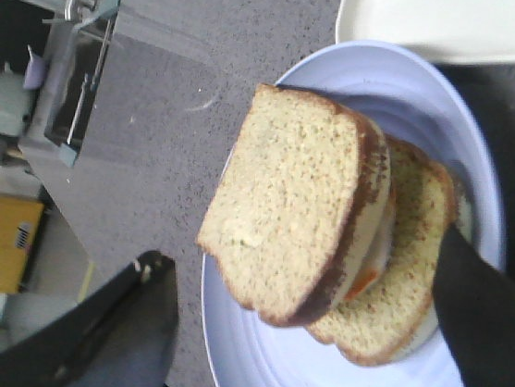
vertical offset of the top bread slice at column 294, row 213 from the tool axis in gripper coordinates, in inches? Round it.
1 in down
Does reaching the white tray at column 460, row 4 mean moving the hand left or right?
Right
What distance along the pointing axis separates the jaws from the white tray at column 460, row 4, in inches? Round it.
6 in
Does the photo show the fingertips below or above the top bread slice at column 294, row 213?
Below
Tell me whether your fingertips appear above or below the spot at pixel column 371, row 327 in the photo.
Above
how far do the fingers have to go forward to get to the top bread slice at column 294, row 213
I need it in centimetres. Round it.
9 cm
